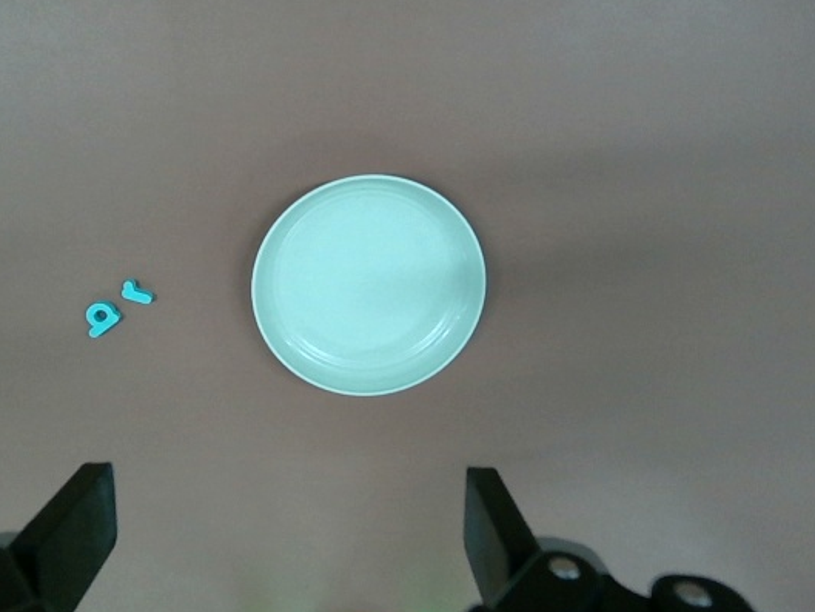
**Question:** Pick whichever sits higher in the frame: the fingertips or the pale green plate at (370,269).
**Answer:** the pale green plate at (370,269)

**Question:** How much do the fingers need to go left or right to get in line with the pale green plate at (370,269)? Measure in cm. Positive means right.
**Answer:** +4.5

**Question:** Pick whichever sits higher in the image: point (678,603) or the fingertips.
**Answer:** the fingertips

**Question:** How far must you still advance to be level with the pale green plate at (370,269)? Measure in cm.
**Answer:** 36.1

